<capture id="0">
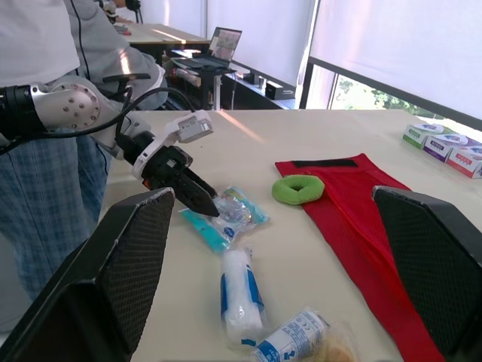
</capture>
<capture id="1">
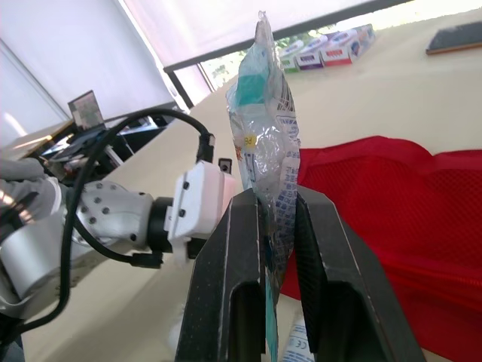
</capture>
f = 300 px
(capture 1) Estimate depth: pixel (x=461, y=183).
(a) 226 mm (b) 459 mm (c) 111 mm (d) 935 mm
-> a
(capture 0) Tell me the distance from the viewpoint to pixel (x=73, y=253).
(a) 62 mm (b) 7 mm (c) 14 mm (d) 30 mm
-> a
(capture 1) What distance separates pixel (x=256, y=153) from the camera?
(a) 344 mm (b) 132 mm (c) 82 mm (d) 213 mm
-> c
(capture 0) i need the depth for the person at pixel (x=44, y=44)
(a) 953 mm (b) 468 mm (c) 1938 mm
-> b
